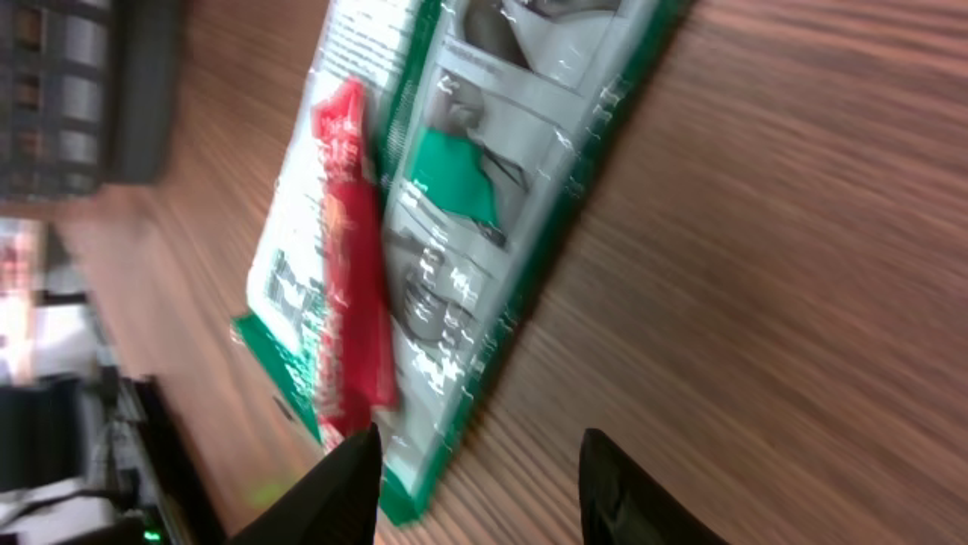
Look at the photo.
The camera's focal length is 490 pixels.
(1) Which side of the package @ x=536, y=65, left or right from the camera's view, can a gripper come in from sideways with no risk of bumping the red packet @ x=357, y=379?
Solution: right
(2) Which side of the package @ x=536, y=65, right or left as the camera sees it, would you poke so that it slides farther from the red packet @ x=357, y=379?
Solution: left
